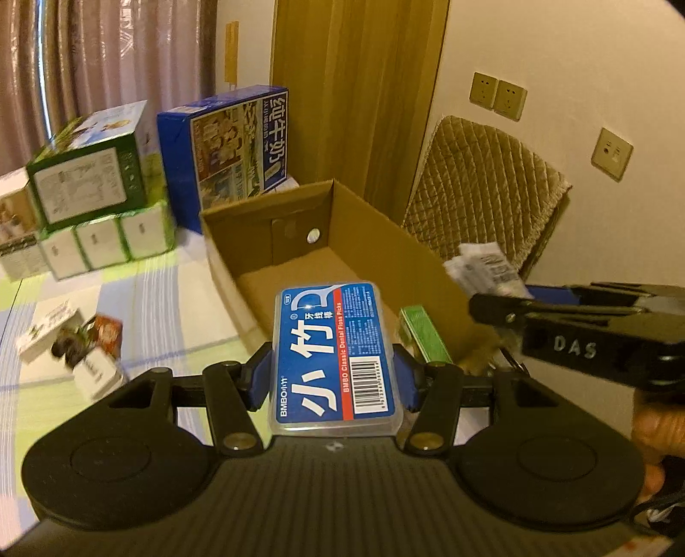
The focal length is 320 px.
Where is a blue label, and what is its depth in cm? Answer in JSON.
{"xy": [334, 375], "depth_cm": 12.6}
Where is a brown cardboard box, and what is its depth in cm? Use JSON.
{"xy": [260, 252], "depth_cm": 48.1}
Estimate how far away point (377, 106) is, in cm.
78.8
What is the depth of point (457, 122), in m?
0.749
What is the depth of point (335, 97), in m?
0.715
